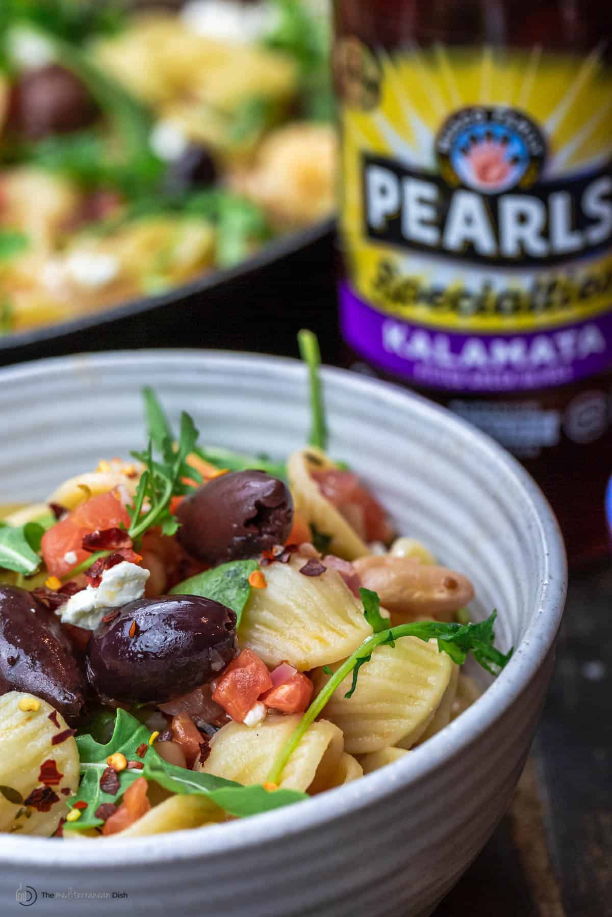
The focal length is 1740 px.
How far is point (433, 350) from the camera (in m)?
0.375
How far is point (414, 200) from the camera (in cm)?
36.2
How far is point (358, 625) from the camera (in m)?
0.277
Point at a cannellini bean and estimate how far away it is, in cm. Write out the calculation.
Location: (415, 587)
Endpoints: (353, 566), (470, 600)
Size in pixels = √((470 − 353)² + (600 − 566)²) = 122 px
Actual size ≈ 2.1 cm
Distance = focal length × actual size / size in pixels = 1740 × 2.1 / 122 = 30.0 cm
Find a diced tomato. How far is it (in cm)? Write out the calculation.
Location: (82, 527)
Endpoints: (45, 561), (119, 501)
Size in pixels = √((119 − 45)² + (561 − 501)²) = 95 px
Actual size ≈ 1.6 cm
Distance = focal length × actual size / size in pixels = 1740 × 1.6 / 95 = 29.3 cm
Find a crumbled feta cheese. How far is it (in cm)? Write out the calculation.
Location: (104, 595)
Endpoints: (62, 622), (146, 569)
Size in pixels = √((146 − 62)² + (622 − 569)²) = 99 px
Actual size ≈ 1.5 cm
Distance = focal length × actual size / size in pixels = 1740 × 1.5 / 99 = 26.4 cm
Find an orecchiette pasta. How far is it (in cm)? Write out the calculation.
Location: (267, 744)
Endpoints: (210, 753), (340, 753)
Size in pixels = 340 − 210 = 130 px
Actual size ≈ 2.0 cm
Distance = focal length × actual size / size in pixels = 1740 × 2.0 / 130 = 26.8 cm
